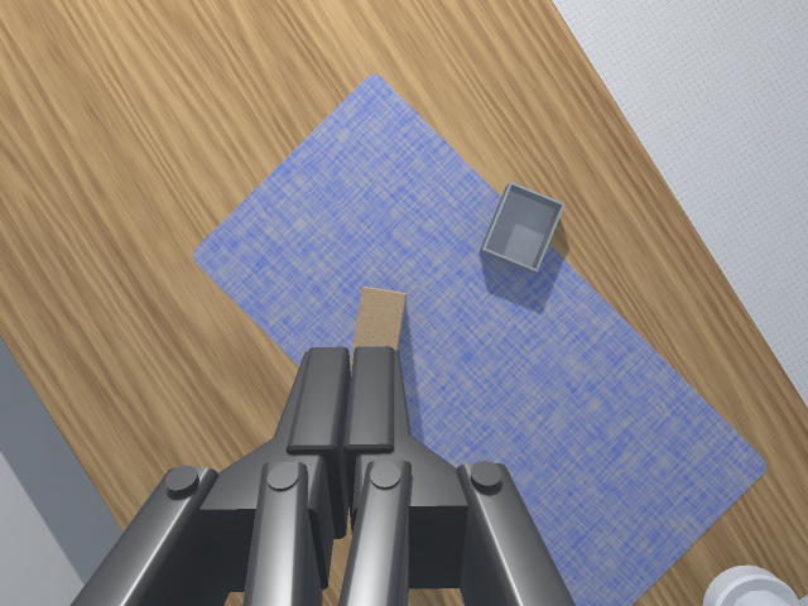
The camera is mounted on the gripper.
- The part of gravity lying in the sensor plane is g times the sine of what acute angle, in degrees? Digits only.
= 0
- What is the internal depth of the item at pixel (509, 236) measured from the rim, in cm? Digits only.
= 2.2
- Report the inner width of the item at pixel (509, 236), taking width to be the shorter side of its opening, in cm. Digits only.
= 5.3
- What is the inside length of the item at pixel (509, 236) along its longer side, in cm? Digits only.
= 6.8
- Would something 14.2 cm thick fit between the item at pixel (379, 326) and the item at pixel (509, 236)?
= nope
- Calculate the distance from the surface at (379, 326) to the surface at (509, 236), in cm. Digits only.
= 23.9
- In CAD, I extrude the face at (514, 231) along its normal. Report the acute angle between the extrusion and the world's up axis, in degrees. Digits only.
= 0
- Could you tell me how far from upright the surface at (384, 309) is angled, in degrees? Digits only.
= 90
